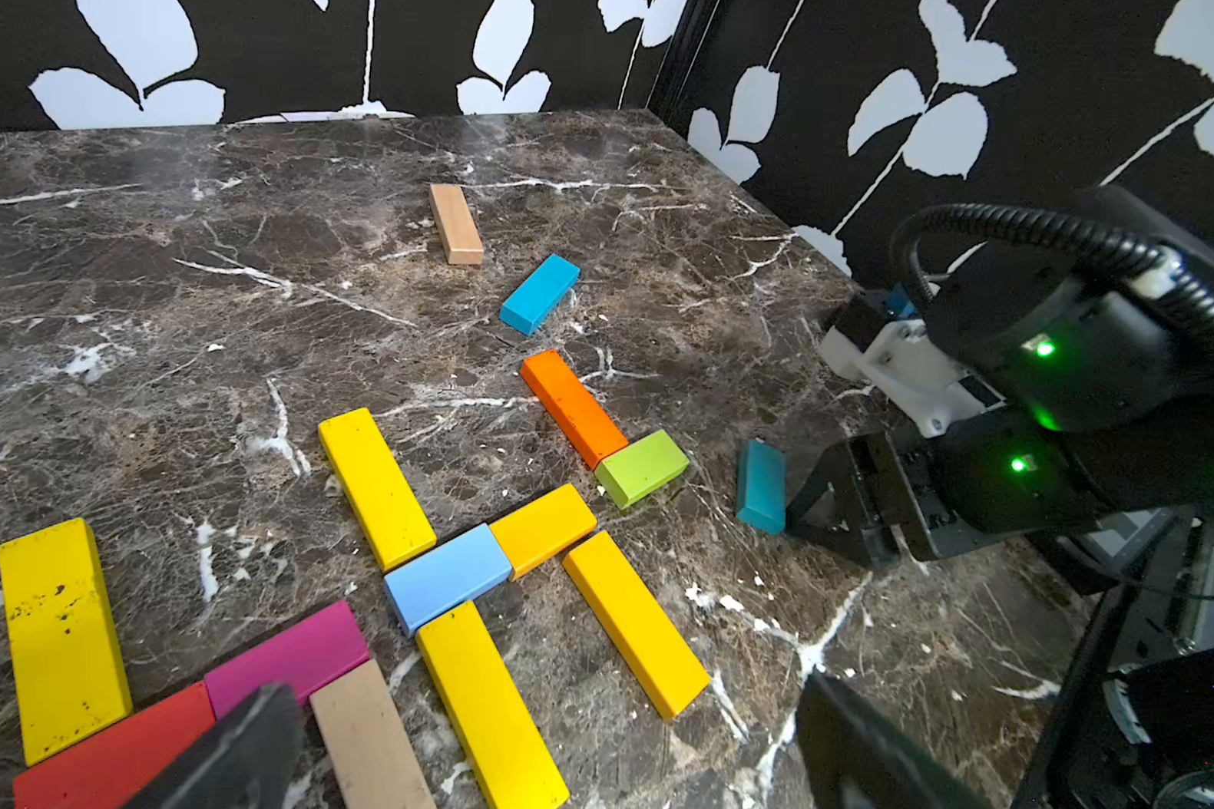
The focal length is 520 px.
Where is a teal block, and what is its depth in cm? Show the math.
Location: (761, 486)
Edge pixels: (759, 529), (765, 443)
Apparent size = √((765 − 759)² + (529 − 443)²) = 86 px
Actual size ≈ 6.4 cm
Depth = focal length × actual size / apparent size = 520 × 6.4 / 86 = 38.7 cm
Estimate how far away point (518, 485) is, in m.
0.325
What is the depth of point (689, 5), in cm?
72.4
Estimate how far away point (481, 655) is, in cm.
24.6
